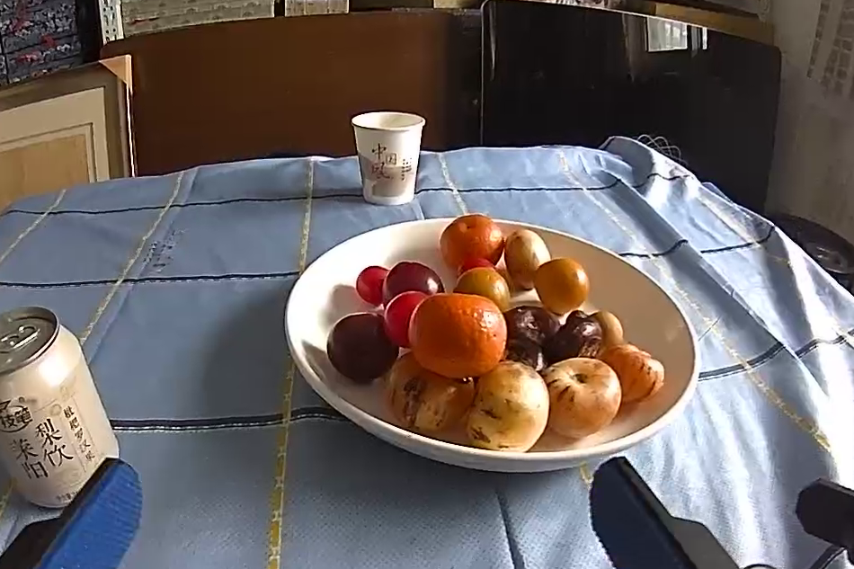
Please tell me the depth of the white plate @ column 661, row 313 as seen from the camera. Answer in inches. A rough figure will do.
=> 13 in
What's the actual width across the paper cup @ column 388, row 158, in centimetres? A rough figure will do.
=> 6 cm
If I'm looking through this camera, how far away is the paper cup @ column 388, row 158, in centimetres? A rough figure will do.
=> 53 cm
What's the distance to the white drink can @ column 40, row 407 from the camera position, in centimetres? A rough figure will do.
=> 21 cm
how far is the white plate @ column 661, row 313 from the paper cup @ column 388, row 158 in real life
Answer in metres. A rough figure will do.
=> 0.30 m
